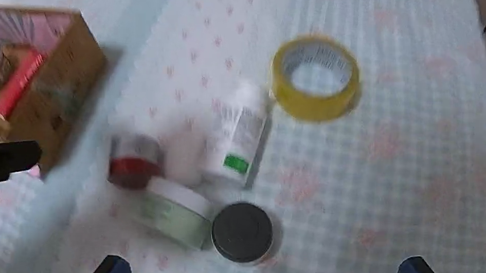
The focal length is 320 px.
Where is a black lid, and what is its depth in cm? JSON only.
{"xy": [242, 232], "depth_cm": 28.4}
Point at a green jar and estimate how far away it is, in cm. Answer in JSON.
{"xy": [179, 213], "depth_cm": 26.7}
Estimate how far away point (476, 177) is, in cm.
32.9
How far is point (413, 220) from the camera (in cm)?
31.1
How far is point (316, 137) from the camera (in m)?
0.342
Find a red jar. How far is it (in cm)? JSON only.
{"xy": [133, 161], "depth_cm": 29.1}
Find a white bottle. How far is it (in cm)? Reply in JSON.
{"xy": [244, 133], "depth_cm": 31.6}
